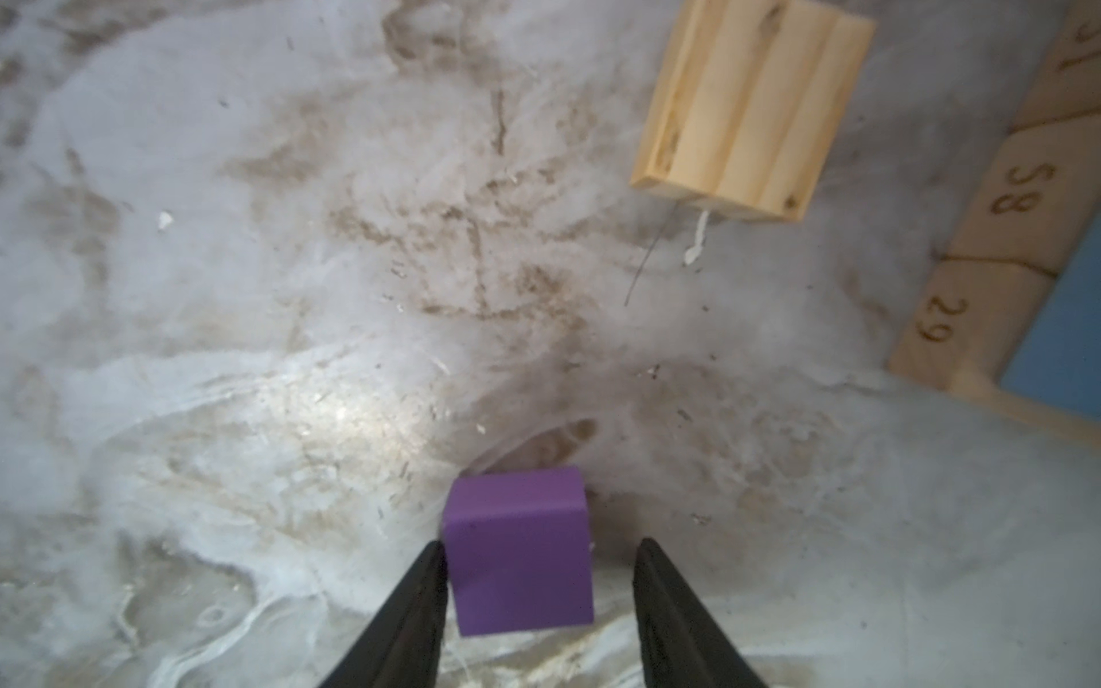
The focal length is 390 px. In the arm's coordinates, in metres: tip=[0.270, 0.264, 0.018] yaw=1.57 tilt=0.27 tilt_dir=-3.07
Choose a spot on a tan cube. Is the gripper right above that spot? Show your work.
Tan cube: at (762, 61)
Going straight down, the gripper lands at: (537, 562)
Gap right in the image ≈ 0.037 m
Gap up in the image ≈ 0.097 m
Image right, in the arm's axes = (cos(yaw), sin(yaw)) = (cos(1.57), sin(1.57)) = (0.001, 1.000)
Image up, in the arm's axes = (-sin(yaw), cos(yaw)) = (-1.000, 0.001)
Move = gap right · image right + gap up · image up = 0.037 · (0.001, 1.000) + 0.097 · (-1.000, 0.001) = (-0.097, 0.037) m
Target = tip + move = (0.270, 0.264) + (-0.097, 0.037) = (0.173, 0.301) m
Distance to move = √((-0.097)² + 0.037²) = 0.104 m
Lined up (within 0.02 m)? 0.104 ≥ 0.02, so no
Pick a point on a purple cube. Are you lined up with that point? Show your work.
Purple cube: at (514, 517)
Going straight down, the gripper lands at: (537, 562)
Gap right in the image ≈ -0.005 m
Gap up in the image ≈ 0.018 m
Image right, in the arm's axes = (cos(yaw), sin(yaw)) = (cos(1.57), sin(1.57)) = (0.001, 1.000)
Image up, in the arm's axes = (-sin(yaw), cos(yaw)) = (-1.000, 0.001)
Move = gap right · image right + gap up · image up = -0.005 · (0.001, 1.000) + 0.018 · (-1.000, 0.001) = (-0.018, -0.005) m
Target = tip + move = (0.270, 0.264) + (-0.018, -0.005) = (0.252, 0.259) m
Distance to move = √((-0.018)² + (-0.005)²) = 0.019 m
Lined up (within 0.02 m)? 0.019 < 0.02, so yes
